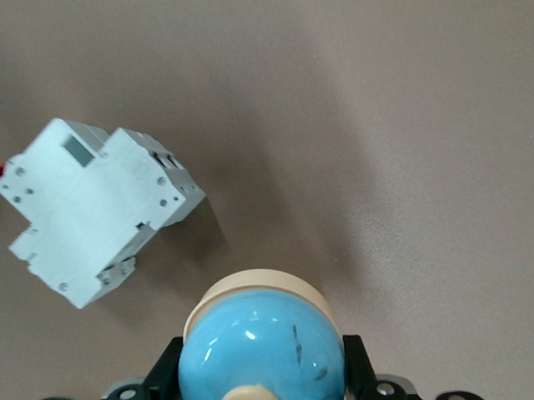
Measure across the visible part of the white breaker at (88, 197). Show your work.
Physical size ≈ 8.0 cm
Edge pixels: (26, 261), (149, 135)
Size in the image = sqrt((149 - 26)^2 + (261 - 135)^2) = 176 px
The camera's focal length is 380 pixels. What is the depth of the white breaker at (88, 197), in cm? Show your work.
Depth = focal length * physical size / size in the image = 380 * 8.0 / 176 = 17.3 cm
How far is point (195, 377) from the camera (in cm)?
12.0
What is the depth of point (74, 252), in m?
0.169
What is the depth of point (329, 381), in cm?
11.9
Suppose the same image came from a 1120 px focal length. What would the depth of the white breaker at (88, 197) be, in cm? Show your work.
Depth = focal length * physical size / size in the image = 1120 * 8.0 / 176 = 50.9 cm
